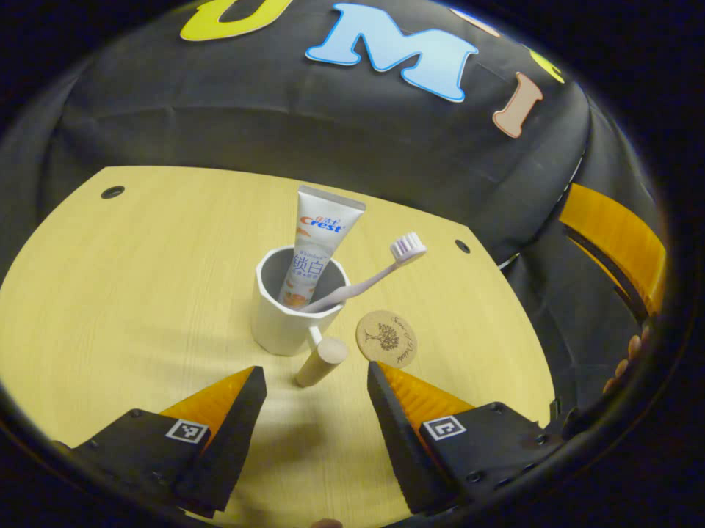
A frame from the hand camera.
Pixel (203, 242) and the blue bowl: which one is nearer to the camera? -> no blue bowl visible
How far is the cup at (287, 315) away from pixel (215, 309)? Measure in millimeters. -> 123
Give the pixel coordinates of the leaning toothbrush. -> (352, 290)
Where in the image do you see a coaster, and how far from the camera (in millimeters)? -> (387, 338), 283 mm
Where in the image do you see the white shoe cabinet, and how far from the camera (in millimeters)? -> not found
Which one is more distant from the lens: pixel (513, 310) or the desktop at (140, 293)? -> pixel (513, 310)
